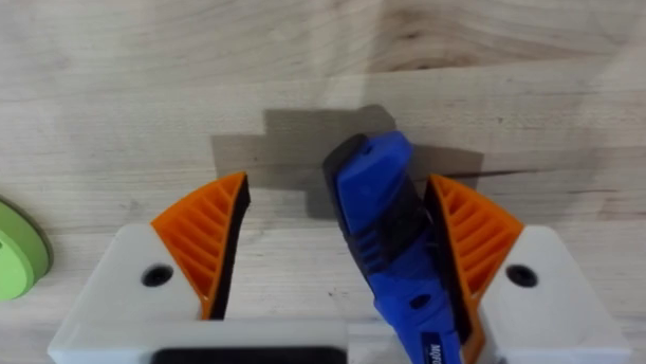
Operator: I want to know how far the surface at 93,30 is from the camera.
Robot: 17.8 centimetres
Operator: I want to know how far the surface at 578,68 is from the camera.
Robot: 16.2 centimetres
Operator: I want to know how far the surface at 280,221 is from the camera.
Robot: 23.1 centimetres
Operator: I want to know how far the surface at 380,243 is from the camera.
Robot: 17.2 centimetres
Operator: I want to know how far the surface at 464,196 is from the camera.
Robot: 16.6 centimetres
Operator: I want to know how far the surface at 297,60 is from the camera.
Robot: 17.5 centimetres
